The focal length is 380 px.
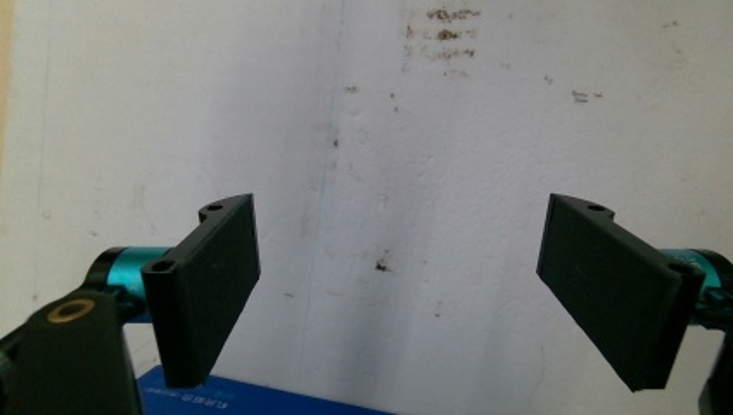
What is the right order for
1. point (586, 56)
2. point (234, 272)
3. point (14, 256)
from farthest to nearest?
point (14, 256) > point (586, 56) > point (234, 272)

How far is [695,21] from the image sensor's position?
0.20 metres

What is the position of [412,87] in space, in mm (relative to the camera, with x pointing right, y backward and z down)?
(26, -212, -68)

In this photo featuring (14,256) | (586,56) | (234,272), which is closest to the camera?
(234,272)

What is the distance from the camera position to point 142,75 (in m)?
0.23

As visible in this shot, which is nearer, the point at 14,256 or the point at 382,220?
the point at 382,220

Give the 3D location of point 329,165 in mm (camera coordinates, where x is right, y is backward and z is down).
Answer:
(-22, -219, -25)

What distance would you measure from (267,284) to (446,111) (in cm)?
14.6

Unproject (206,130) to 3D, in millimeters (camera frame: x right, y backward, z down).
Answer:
(-96, -224, -46)

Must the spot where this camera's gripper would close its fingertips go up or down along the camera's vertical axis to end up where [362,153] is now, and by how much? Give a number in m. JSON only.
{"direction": "up", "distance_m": 0.039}

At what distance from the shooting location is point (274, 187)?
22.2cm

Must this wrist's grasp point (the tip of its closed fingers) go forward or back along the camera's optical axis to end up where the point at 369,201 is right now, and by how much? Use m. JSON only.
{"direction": "forward", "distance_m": 0.104}

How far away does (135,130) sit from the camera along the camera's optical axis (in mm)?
228

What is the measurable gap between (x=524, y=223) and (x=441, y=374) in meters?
0.10

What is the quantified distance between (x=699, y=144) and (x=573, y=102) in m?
0.07

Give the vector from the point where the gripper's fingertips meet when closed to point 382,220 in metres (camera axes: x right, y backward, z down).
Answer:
(0.000, -0.104, 0.000)

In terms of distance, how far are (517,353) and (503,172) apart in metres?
0.10

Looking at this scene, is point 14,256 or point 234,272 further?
point 14,256

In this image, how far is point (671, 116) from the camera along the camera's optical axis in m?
0.20

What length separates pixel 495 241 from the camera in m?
0.21

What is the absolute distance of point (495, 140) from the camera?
0.690ft

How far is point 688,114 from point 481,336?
0.543 ft

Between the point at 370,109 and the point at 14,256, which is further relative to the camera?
the point at 14,256

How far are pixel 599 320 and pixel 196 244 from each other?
8.9cm

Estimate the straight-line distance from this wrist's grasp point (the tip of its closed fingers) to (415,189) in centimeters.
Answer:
10.5

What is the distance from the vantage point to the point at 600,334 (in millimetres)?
83

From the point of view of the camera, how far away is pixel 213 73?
22.2 centimetres
